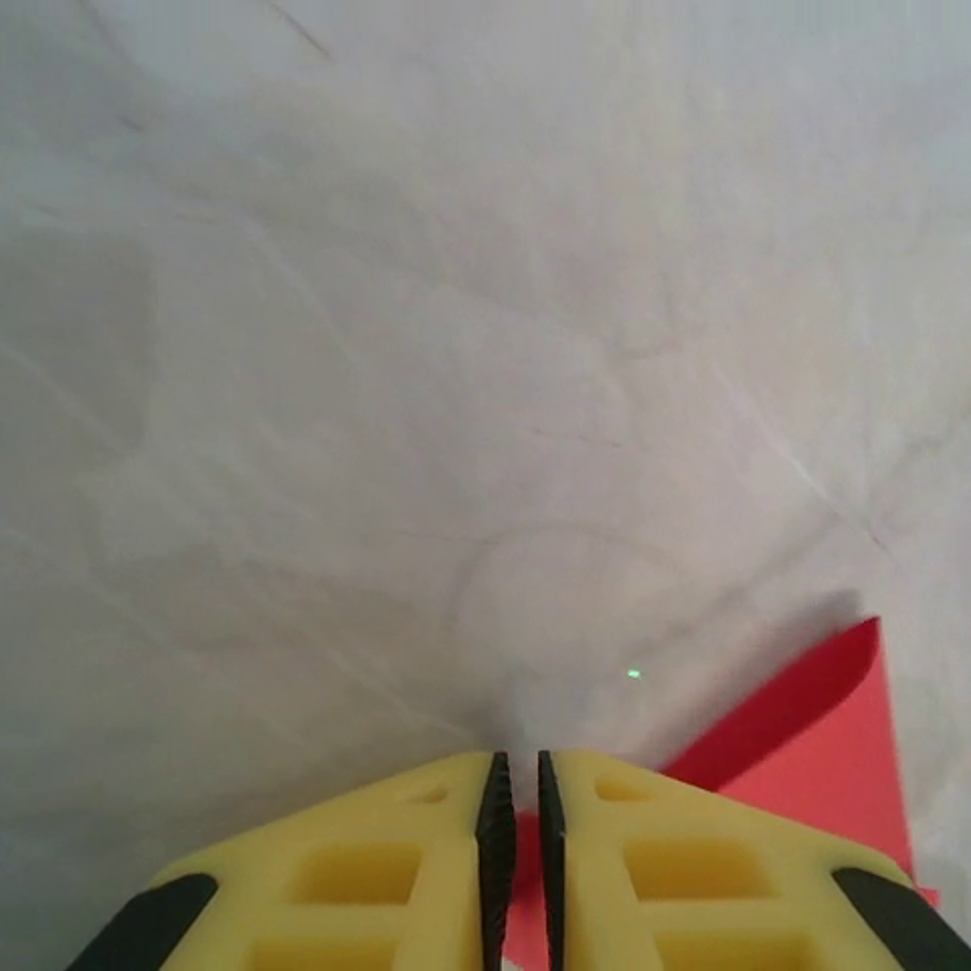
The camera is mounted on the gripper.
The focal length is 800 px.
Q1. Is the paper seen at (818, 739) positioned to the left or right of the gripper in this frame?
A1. right

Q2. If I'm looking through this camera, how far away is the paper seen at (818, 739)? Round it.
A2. ~11 cm

